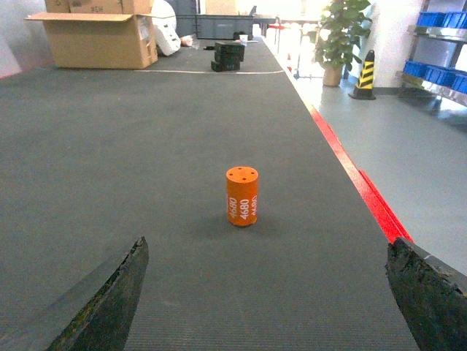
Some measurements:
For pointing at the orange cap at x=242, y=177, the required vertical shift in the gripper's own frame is down.
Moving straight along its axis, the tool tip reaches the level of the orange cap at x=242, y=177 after 27.7 centimetres.
